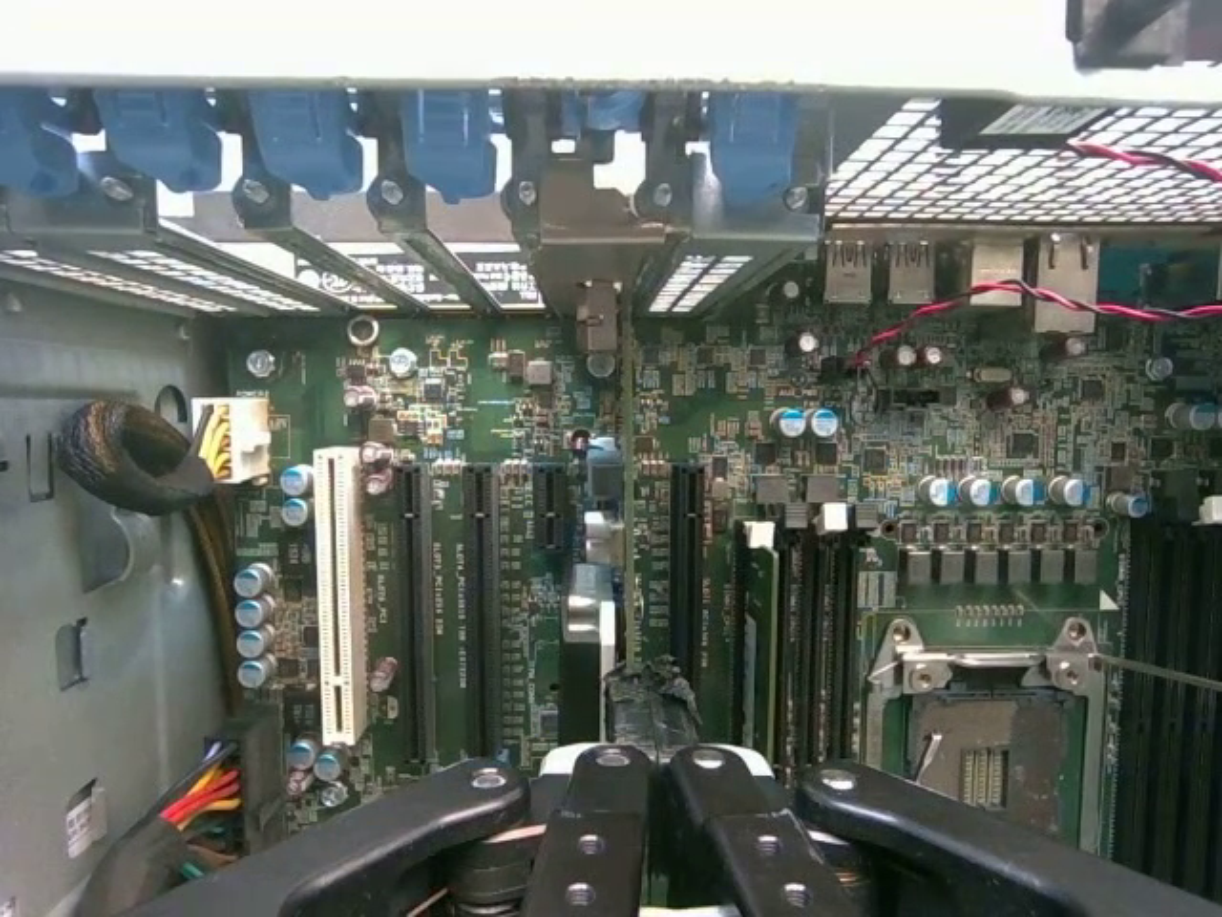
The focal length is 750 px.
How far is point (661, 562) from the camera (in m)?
0.229
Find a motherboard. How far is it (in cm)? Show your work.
Pixel: (863, 549)
Edge pixels: (238, 534), (1126, 562)
Apparent span = sqrt((1126 - 238)^2 + (562 - 534)^2) = 888 px
Real span: about 27.4 cm
Distance = focal length * real span / apparent span = 750 * 27.4 / 888 = 23.1 cm
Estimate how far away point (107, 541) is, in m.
0.176
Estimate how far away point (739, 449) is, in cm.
22.7
